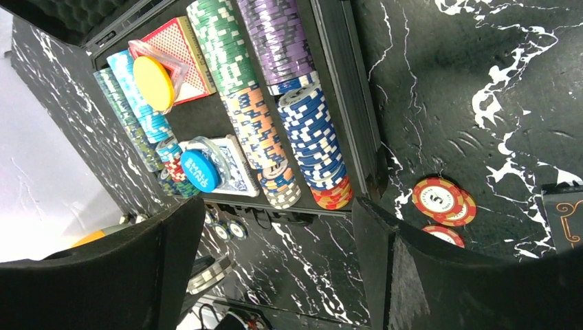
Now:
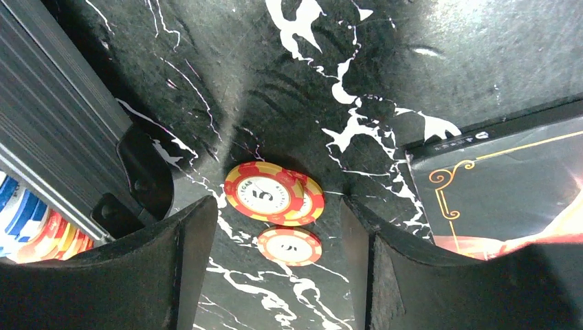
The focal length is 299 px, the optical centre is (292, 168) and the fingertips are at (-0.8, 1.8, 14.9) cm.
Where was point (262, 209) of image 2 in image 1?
[432, 208]
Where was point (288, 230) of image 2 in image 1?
[444, 228]
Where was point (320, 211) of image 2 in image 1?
[471, 218]
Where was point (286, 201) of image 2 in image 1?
[450, 205]
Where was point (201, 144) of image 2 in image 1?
[408, 162]
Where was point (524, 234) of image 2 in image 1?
out of view
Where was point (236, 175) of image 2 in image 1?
[424, 183]
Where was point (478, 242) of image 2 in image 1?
out of view
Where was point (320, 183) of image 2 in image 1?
[475, 199]
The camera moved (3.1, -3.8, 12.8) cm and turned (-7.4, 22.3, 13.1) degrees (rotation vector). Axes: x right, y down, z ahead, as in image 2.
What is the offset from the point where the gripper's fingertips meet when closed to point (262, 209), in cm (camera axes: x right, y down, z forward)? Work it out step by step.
In image 1: (432, 208)
Lens distortion: small
Corrected for the turn = (432, 208) rotated by (7.4, -22.3, -13.1) degrees = (308, 150)
Disparity in y = 150 - 209 = -59 px
Pixels from centre = 150 - 168 = -18 px
Depth = (focal length × move down - pixels from centre × move ahead) / disparity = (299 × (-3.8) - (-18) × 12.8) / (-59) = (-1136.2 - (-230.4)) / (-59) = -905.8 / (-59) = 15.4 cm
Right of the camera = (x - centre x) × depth / focal length = (262 - 292) × 15.4 / 299 = -1.5 cm
Down from the camera = (y - centre y) × depth / focal length = (209 - 168) × 15.4 / 299 = 2.1 cm
From the fingertips = (right, down, depth) - fingertips = (-1.5, 2.1, 15.4) - (-0.8, 1.8, 14.9) = (-0.7, 0.3, 0.5) cm
Between the fingers? yes
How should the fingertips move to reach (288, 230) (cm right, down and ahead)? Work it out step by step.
In image 1: (444, 228)
Lens distortion: small
Corrected for the turn = (444, 228) rotated by (7.4, -22.3, -13.1) degrees = (320, 165)
Disparity in y = 165 - 230 = -65 px
Pixels from centre = 165 - 168 = -3 px
Depth = (focal length × move down - pixels from centre × move ahead) / disparity = (299 × (-3.8) - (-3) × 12.8) / (-65) = (-1136.2 - (-38.4)) / (-65) = -1097.8 / (-65) = 16.9 cm
Right of the camera = (x - centre x) × depth / focal length = (288 - 292) × 16.9 / 299 = -0.2 cm
Down from the camera = (y - centre y) × depth / focal length = (230 - 168) × 16.9 / 299 = 3.5 cm
From the fingertips = (right, down, depth) - fingertips = (-0.2, 3.5, 16.9) - (-0.8, 1.8, 14.9) = (0.6, 1.7, 2.0) cm
Between the fingers? no
